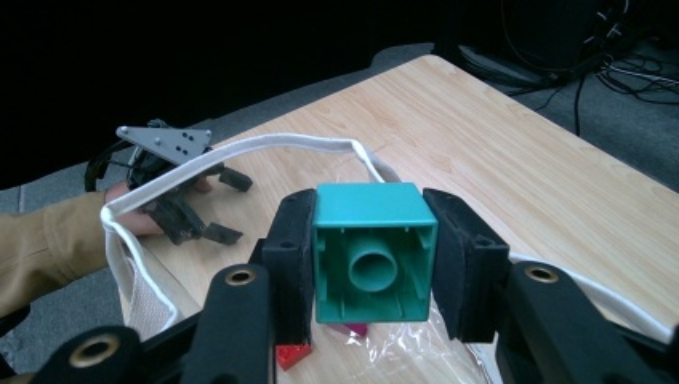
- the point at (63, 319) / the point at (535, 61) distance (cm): 200.2
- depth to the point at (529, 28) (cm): 140.4
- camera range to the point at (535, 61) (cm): 148.7
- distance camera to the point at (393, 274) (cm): 8.9
